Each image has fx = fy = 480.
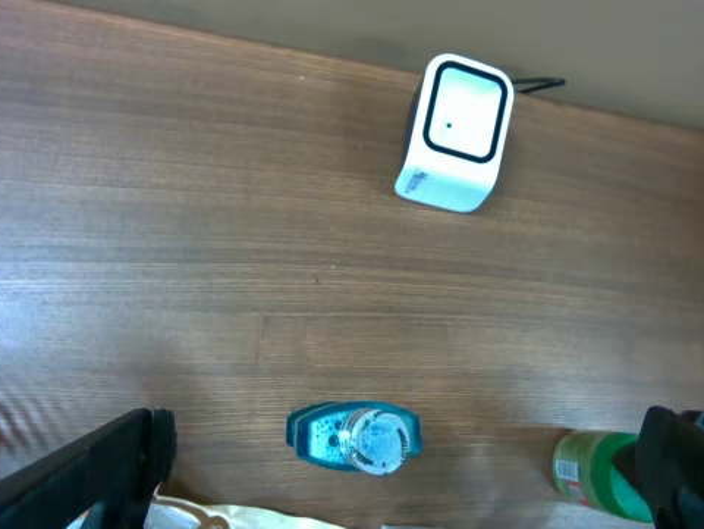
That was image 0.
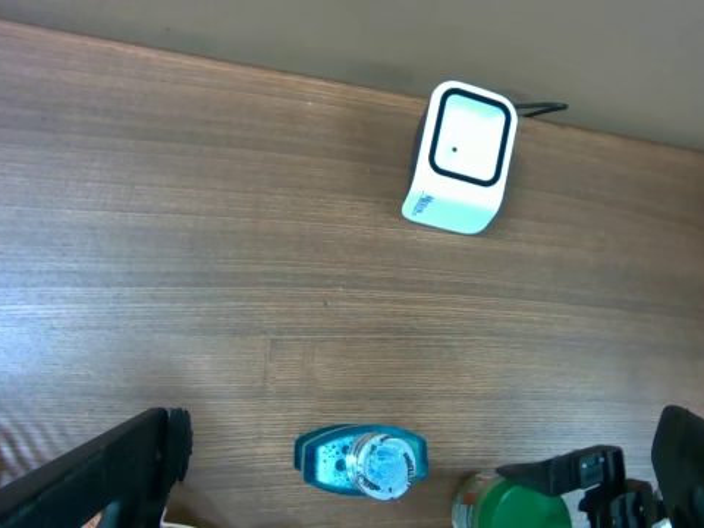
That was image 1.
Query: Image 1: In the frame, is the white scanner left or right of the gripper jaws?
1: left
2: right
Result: 2
